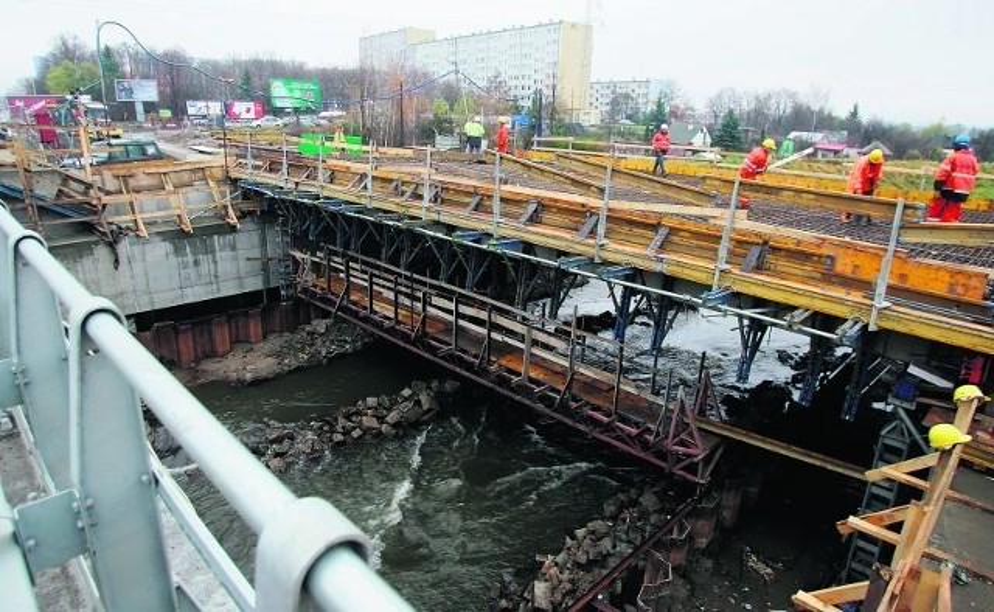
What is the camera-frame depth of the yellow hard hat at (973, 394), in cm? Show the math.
Edges: (952, 400), (990, 397)
Physical size parallel to the image plane ≈ 37.8 cm
Size in the image = sqrt((990 - 952)^2 + (400 - 397)^2) = 38 px
Focal length ≈ 650 px
Depth = focal length * physical size / size in the image = 650 * 37.8 / 38 = 646.6 cm
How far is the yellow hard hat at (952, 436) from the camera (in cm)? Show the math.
Edges: (929, 445), (970, 435)
Physical size parallel to the image plane ≈ 36.4 cm
Size in the image = sqrt((970 - 929)^2 + (445 - 435)^2) = 42 px
Depth = focal length * physical size / size in the image = 650 * 36.4 / 42 = 563.3 cm
